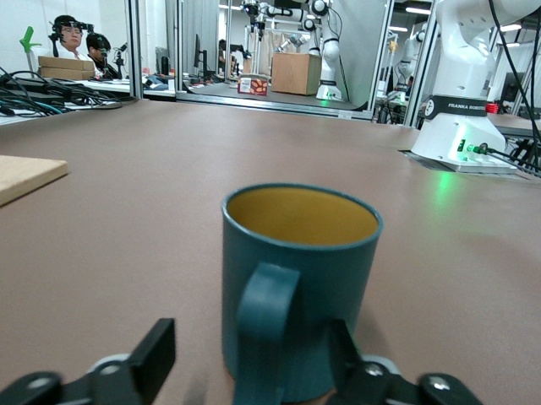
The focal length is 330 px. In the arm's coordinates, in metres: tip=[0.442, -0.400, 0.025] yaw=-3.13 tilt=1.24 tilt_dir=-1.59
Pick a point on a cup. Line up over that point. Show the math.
Cup: at (300, 278)
Where the gripper would land: (248, 381)
Error right in the image ≈ 0.018 m
Error up in the image ≈ -0.017 m, after correcting for the viewing angle (in raw pixels, the point is above the landing spot)
Image right, in the arm's axes = (cos(yaw), sin(yaw)) = (cos(-3.13), sin(-3.13)) = (-1.000, -0.012)
Image up, in the arm's axes = (-sin(yaw), cos(yaw)) = (0.012, -1.000)
Move = error right × image right + error up × image up = 0.018 × (-1.000, -0.012) + (-0.017) × (0.012, -1.000) = (-0.018, 0.017) m
Target = tip + move = (0.442, -0.400) + (-0.018, 0.017) = (0.424, -0.383) m
Length of the move = √((-0.018)² + 0.017²) = 0.025 m
Already lined up (within 0.02 m)? 0.025 ≥ 0.02, so no
